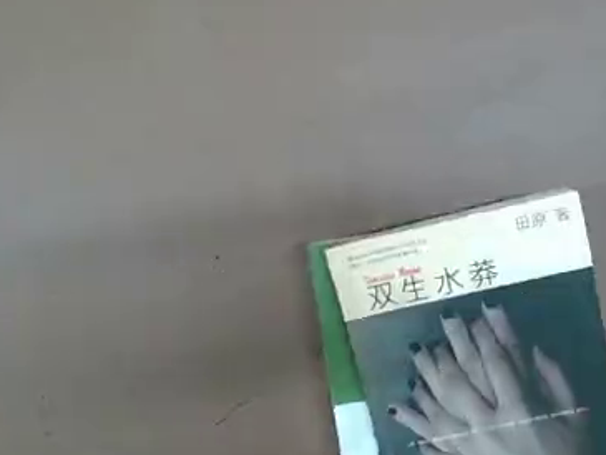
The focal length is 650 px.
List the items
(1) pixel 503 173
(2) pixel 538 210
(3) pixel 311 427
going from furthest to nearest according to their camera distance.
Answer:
(3) pixel 311 427 > (1) pixel 503 173 > (2) pixel 538 210

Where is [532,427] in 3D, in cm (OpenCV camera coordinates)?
(15.5, 13.6, 41.2)

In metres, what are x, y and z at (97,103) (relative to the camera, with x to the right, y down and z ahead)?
(-0.146, -0.088, 0.492)

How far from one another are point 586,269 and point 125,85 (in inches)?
13.61

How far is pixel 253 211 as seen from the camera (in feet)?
1.58

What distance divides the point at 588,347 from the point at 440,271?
110mm

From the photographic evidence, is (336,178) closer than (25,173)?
Yes

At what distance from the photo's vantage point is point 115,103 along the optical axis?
1.608 feet

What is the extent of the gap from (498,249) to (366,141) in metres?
0.13

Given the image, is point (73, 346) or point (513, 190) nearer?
point (513, 190)

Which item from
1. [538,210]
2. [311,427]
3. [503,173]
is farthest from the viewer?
[311,427]

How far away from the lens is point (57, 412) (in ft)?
1.69

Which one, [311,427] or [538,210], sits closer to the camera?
[538,210]

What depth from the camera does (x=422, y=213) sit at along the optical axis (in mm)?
466

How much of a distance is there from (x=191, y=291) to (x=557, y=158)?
28.6 centimetres

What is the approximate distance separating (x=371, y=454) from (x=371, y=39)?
29.4 cm

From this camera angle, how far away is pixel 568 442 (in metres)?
0.41

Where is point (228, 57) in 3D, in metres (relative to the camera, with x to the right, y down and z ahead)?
(-0.051, -0.120, 0.476)

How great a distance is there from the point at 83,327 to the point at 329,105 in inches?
9.81

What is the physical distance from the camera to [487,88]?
1.479 ft

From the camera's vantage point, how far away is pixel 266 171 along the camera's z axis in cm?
47.8

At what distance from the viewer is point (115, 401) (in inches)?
20.01

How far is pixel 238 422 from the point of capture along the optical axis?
19.53 inches
